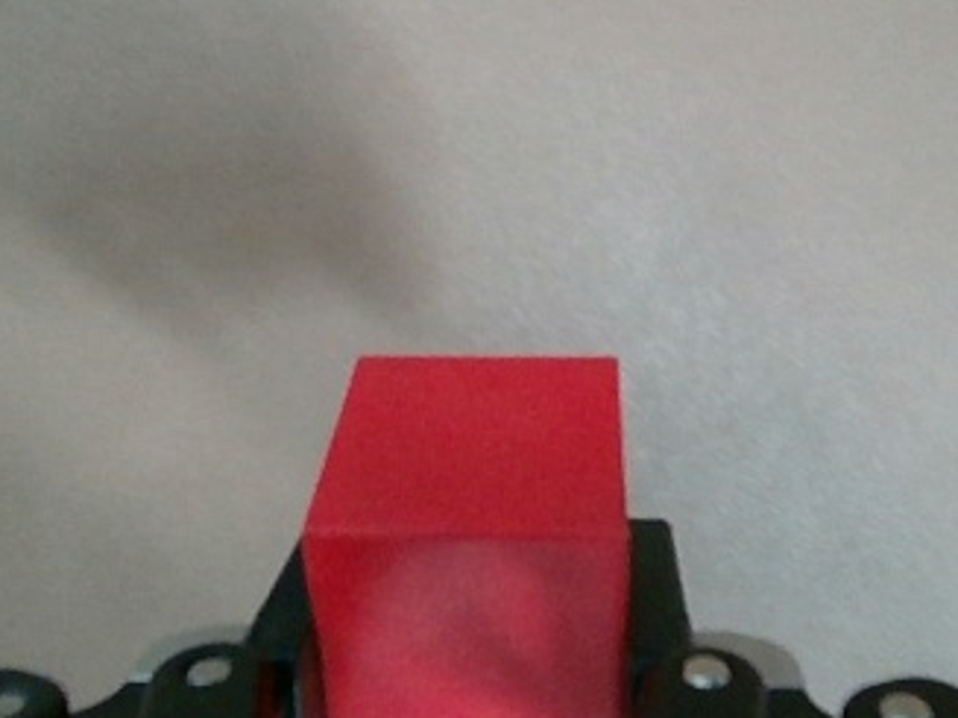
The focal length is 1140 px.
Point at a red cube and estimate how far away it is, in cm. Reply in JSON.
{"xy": [467, 555], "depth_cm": 12.3}
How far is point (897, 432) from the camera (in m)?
0.244
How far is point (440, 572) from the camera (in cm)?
12.3
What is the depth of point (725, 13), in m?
0.215
